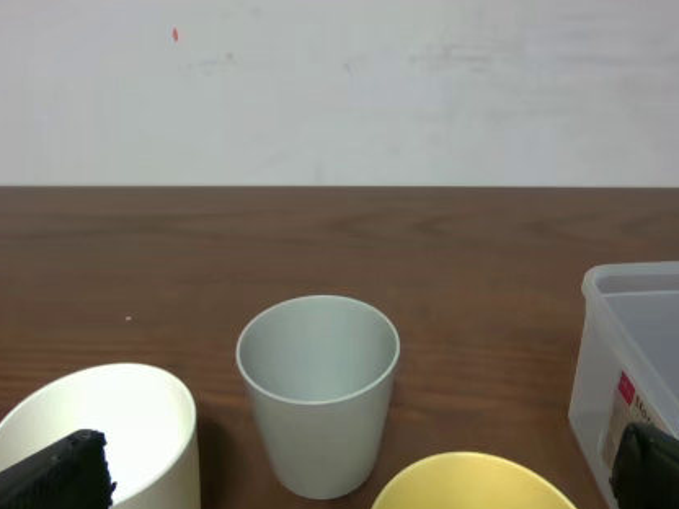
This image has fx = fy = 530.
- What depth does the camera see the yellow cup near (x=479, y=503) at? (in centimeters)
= 19.7
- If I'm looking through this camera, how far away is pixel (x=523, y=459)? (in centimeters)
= 28.7
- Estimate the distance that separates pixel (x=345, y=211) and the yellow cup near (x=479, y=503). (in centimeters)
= 39.0
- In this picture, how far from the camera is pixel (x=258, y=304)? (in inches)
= 16.5
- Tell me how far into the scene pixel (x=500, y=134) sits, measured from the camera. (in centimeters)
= 55.9
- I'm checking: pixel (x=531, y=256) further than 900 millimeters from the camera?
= No.
